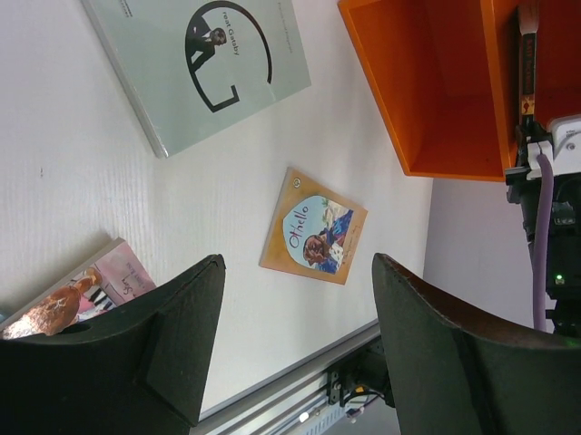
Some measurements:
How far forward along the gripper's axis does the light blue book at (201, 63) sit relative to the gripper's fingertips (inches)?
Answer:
Approximately 9.3 in.
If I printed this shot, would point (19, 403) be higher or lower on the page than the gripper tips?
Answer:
In the shot, point (19, 403) appears lower than the gripper tips.
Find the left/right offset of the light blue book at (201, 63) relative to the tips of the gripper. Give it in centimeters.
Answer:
9.0 cm to the left to line up with the light blue book at (201, 63).
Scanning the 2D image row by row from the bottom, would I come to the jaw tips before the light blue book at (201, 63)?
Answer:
Yes.
